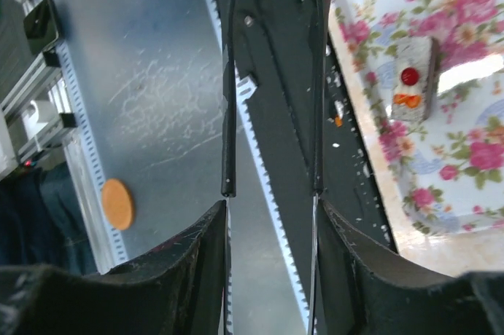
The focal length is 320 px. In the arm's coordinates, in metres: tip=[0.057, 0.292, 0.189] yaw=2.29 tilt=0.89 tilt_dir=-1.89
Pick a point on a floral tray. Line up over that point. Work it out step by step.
Floral tray: pixel (491, 163)
Spot straight below the gripper: (376, 163)
Offset right in the picture: about 0.092 m
Offset up in the picture: about 0.009 m
Picture right, in the arm's axes = (cos(yaw), sin(yaw)) = (cos(2.29), sin(2.29)) = (-0.659, 0.752)
Picture up, in the arm's axes = (-sin(yaw), cos(yaw)) = (-0.752, -0.659)
Move = offset right * picture right + offset up * picture up = 0.092 * (-0.659, 0.752) + 0.009 * (-0.752, -0.659) = (-0.067, 0.063) m
New position = tip + move = (0.057, 0.292) + (-0.067, 0.063) = (-0.010, 0.355) m
Distance to move = sqrt((-0.067)^2 + 0.063^2) = 0.092 m
Lined up already (within 0.02 m)? 0.092 >= 0.02, so no
